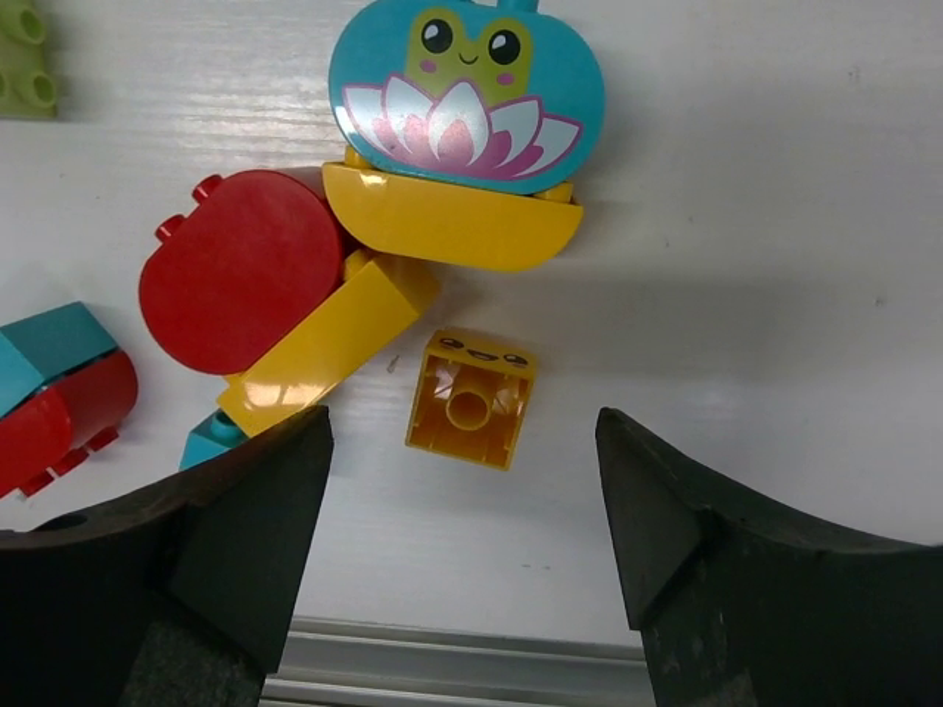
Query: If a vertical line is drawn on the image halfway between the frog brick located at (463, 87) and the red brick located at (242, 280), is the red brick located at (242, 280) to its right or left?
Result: Left.
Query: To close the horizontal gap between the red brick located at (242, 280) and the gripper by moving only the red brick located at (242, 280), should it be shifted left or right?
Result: Right.
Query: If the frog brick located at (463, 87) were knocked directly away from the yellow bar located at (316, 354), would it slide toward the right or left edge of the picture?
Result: Right.
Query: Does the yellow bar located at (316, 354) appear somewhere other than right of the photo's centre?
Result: Yes.
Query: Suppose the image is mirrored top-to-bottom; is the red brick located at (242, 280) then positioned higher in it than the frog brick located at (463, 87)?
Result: Yes.
